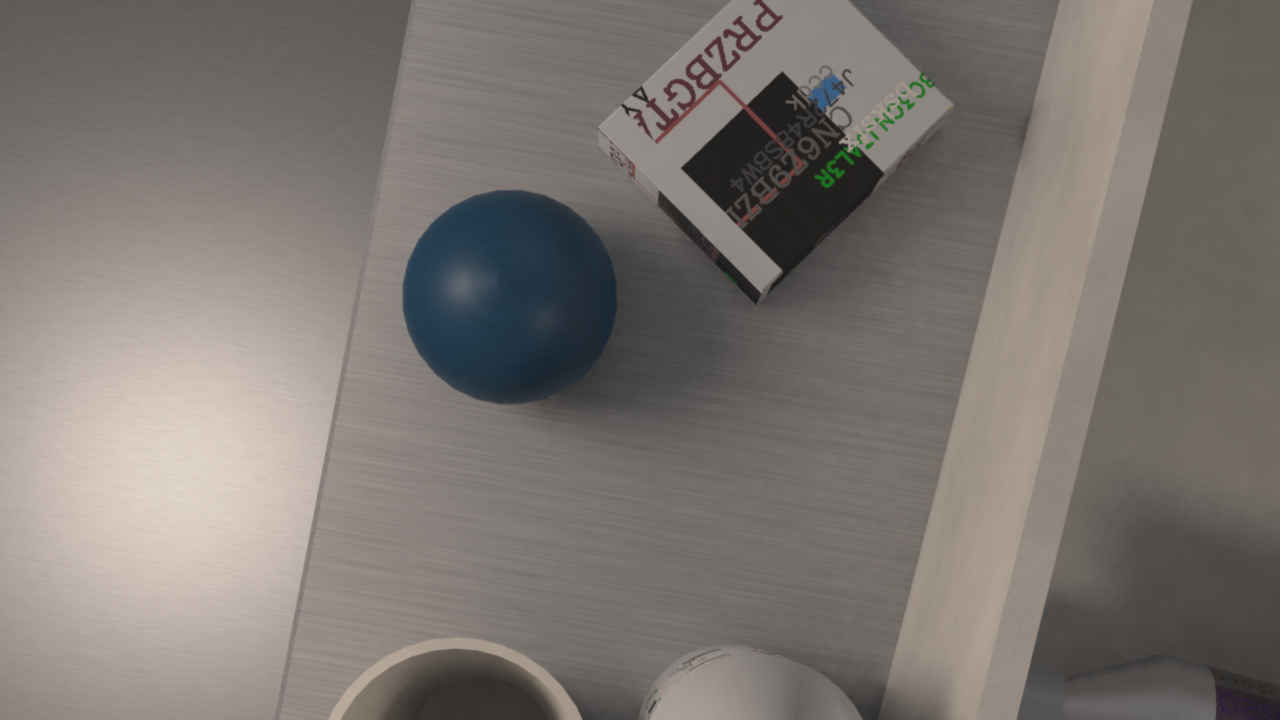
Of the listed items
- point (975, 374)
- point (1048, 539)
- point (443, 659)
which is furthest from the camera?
point (975, 374)

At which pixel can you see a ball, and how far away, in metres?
(509,296), 0.608 metres

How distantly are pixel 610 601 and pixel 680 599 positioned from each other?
0.023m

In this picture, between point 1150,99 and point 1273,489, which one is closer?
point 1150,99

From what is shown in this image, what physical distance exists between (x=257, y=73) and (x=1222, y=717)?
94.6 cm

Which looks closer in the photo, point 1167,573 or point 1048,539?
point 1048,539

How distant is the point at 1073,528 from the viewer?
0.665 meters

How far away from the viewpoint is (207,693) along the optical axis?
1347 mm

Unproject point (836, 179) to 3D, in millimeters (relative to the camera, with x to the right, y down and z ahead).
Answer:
(62, -57, 652)

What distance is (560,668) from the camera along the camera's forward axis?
662 millimetres

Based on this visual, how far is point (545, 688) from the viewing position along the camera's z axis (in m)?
0.563

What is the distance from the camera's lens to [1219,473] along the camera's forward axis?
66.8cm

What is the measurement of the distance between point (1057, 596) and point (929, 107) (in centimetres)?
16.2

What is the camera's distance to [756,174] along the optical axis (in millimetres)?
652

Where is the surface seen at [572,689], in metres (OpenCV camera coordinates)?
(-0.022, 0.105, 0.661)

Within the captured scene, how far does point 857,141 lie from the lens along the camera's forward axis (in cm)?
65.4

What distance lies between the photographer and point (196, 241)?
138.1cm

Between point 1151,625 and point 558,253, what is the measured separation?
8.91 inches
